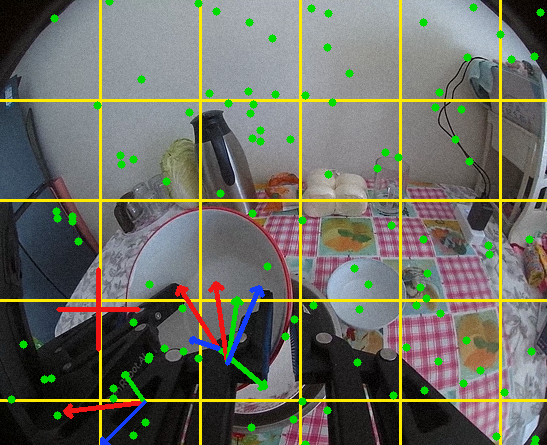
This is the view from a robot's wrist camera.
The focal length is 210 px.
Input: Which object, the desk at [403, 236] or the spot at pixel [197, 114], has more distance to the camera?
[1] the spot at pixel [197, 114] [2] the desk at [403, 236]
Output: [1] the spot at pixel [197, 114]
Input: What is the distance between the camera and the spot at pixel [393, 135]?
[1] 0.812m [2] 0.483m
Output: [2] 0.483m
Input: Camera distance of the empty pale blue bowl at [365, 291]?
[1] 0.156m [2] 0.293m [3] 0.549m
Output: [2] 0.293m
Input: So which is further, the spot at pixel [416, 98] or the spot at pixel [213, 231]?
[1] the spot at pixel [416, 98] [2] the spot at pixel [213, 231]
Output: [1] the spot at pixel [416, 98]
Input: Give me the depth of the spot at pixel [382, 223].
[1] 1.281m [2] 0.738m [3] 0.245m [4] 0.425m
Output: [4] 0.425m
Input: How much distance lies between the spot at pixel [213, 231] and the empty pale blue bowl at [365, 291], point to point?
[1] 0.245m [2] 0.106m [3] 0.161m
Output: [1] 0.245m
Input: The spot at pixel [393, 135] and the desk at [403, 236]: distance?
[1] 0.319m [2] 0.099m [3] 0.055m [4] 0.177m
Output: [1] 0.319m
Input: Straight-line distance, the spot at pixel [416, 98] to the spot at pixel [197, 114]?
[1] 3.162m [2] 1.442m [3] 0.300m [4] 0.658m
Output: [4] 0.658m
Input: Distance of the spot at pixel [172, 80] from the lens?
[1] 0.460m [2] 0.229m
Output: [1] 0.460m
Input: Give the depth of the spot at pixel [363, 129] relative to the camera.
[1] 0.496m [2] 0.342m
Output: [1] 0.496m
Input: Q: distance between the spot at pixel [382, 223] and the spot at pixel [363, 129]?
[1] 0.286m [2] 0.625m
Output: [1] 0.286m
